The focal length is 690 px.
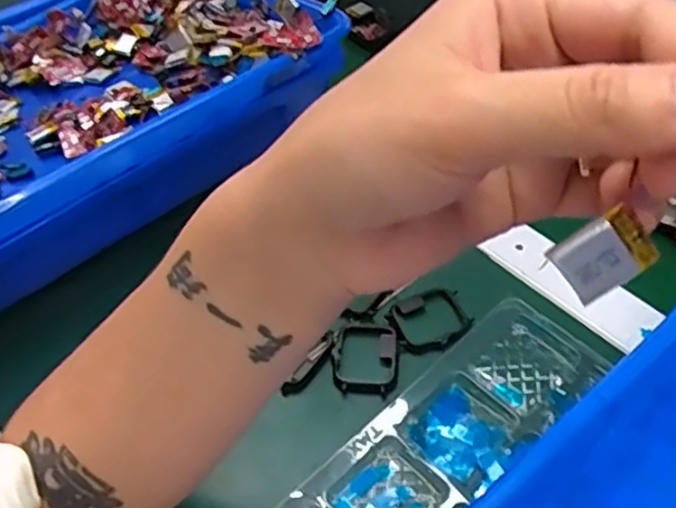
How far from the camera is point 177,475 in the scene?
27.1cm

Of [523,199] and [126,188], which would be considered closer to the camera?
[523,199]

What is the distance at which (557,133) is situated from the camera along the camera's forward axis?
0.452ft

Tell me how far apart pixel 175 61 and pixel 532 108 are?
42.0 cm

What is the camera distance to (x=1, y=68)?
0.559 meters

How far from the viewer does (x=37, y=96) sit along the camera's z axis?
546 mm

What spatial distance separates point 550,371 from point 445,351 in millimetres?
59

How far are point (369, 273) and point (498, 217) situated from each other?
4.3cm

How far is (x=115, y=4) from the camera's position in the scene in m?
0.566

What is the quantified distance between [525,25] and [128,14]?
1.611ft

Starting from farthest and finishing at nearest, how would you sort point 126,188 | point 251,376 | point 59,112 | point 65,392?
1. point 59,112
2. point 126,188
3. point 65,392
4. point 251,376

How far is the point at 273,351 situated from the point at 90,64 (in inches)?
15.82

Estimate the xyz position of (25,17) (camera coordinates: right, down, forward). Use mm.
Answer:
(-262, -198, 582)

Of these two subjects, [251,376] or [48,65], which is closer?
[251,376]

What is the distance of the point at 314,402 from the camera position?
396 mm

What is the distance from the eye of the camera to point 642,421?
0.340 meters

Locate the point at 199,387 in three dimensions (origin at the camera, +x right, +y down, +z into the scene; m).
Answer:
(-0.047, 0.045, 0.235)

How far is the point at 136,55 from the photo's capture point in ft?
1.779

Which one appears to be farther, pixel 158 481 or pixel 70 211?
pixel 70 211

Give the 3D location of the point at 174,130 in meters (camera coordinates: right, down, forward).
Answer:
(-0.102, -0.077, 0.433)

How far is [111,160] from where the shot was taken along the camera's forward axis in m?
0.409

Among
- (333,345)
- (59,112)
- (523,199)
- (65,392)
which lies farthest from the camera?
(59,112)

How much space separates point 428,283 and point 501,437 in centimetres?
10.6
